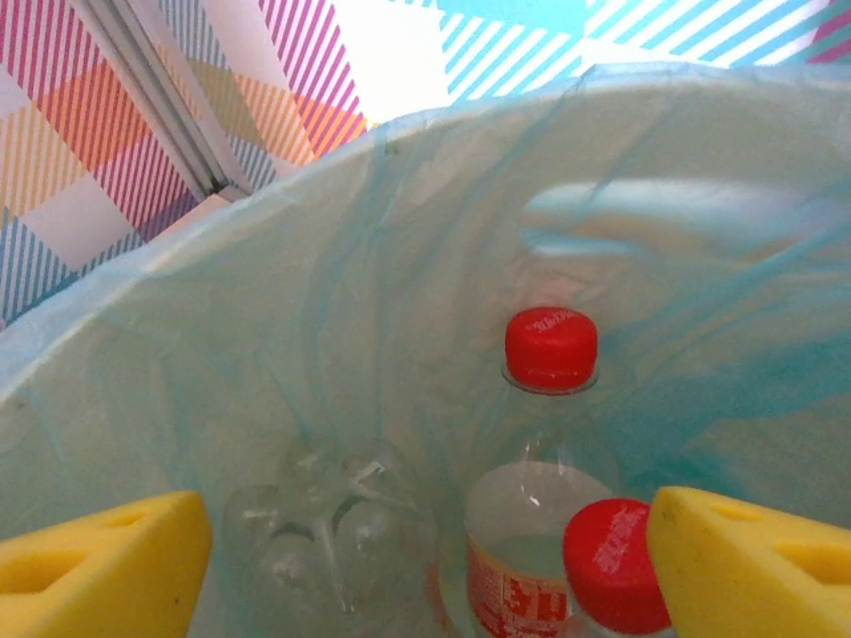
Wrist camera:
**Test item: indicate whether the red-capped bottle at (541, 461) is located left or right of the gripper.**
right

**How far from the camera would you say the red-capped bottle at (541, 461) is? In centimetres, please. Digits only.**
17.9

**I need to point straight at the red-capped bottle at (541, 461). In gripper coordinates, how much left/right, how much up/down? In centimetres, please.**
right: 4.0 and down: 5.0

